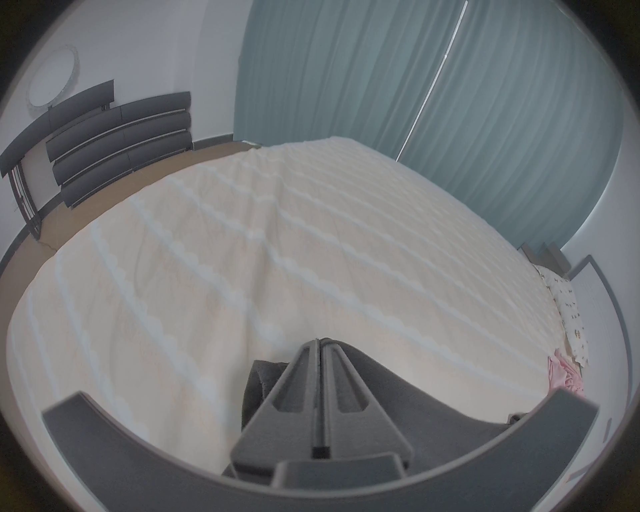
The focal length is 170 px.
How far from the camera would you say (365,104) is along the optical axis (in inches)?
37.58

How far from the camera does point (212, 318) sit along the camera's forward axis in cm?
13.1

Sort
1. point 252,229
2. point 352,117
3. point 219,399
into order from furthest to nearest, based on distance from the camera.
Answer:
1. point 352,117
2. point 252,229
3. point 219,399

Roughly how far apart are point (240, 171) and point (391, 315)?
0.358 meters

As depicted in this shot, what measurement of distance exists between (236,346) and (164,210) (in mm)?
214

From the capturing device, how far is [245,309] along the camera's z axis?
5.75 inches

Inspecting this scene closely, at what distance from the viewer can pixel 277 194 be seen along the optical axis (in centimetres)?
28.1

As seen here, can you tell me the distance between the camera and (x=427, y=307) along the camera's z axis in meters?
0.209

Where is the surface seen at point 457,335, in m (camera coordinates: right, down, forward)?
(0.195, 0.113, 0.189)

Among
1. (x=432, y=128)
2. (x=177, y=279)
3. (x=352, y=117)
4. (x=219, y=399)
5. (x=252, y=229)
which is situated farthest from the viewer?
(x=352, y=117)

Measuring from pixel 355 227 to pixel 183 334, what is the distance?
10.40 inches

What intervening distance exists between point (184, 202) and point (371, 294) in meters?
0.288

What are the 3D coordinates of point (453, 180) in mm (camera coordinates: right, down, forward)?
(967, -539, 992)

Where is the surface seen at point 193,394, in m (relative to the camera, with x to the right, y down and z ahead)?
(-0.093, 0.103, 0.088)

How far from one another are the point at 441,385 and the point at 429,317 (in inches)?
3.43

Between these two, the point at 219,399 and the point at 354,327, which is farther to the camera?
the point at 354,327

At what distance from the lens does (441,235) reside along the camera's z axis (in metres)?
0.372

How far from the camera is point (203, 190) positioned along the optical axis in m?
0.236

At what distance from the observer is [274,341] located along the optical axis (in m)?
0.136

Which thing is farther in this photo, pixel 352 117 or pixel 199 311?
pixel 352 117

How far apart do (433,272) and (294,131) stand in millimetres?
1591

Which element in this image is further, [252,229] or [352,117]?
[352,117]

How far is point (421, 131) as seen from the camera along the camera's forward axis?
35.70 inches
